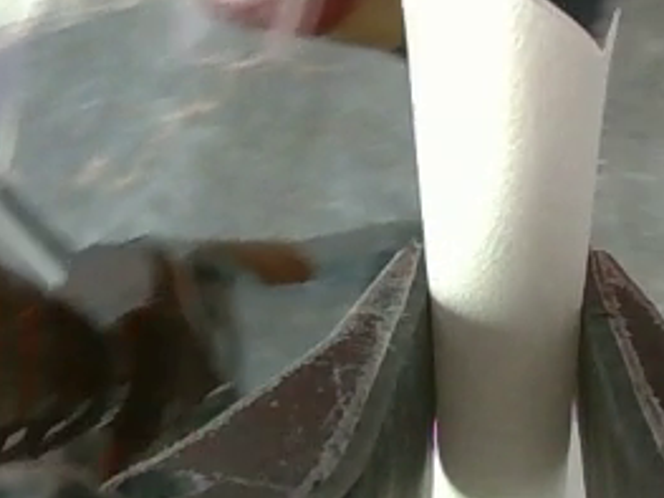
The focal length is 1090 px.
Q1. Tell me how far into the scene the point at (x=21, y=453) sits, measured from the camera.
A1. about 35.6 cm

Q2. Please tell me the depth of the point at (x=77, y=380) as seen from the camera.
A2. about 36.4 cm

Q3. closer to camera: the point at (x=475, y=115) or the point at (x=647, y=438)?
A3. the point at (x=647, y=438)

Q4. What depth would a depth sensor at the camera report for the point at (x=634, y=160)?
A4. about 38.8 cm

